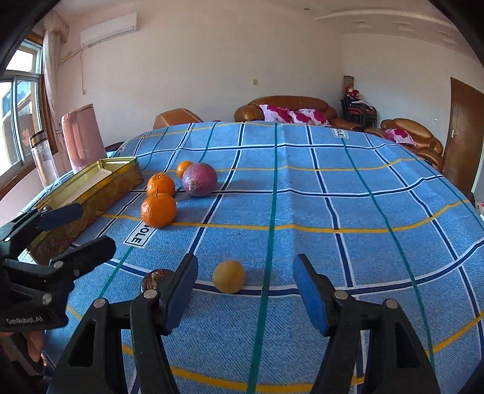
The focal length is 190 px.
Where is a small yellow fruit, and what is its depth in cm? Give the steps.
Position in the image: (228, 276)
Opposite edges: (211, 277), (246, 277)
Size in the image = 246 − 211 = 35 px
Physical size ≈ 2.7 cm
Distance = focal length × physical size ÷ size in the image = 190 × 2.7 ÷ 35 = 14.7 cm
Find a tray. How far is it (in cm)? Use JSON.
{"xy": [90, 194], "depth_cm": 22.4}
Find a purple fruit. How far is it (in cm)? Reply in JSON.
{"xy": [200, 178], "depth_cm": 24.2}
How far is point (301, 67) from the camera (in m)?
2.559
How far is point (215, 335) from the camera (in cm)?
11.0
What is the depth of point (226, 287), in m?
0.134
